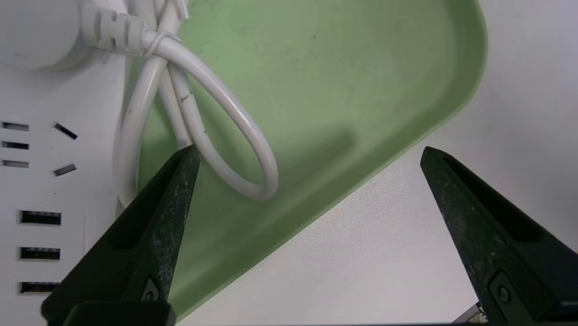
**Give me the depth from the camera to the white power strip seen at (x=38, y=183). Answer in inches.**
4.1 in.

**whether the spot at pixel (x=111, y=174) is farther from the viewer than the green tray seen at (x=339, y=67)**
No.

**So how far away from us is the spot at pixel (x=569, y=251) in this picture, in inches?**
2.8 in.

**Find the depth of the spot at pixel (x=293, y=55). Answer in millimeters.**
144 mm.

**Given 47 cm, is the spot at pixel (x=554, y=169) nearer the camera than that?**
Yes.

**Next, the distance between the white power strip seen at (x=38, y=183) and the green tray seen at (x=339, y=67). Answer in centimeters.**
13.4 cm.

